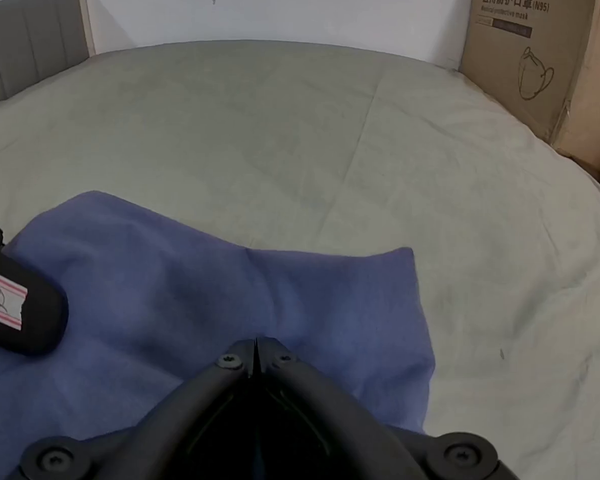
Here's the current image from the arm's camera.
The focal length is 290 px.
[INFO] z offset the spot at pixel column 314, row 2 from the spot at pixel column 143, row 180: 46 cm.
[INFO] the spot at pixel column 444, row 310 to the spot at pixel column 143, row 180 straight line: 33 cm.
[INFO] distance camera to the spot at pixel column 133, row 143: 35 cm.
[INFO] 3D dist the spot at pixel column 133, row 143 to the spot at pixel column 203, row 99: 19 cm.
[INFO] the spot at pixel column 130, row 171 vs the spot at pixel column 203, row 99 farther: The spot at pixel column 203, row 99.
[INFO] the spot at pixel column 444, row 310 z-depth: 22 cm.
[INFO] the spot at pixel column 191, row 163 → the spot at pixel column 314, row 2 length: 84 cm.
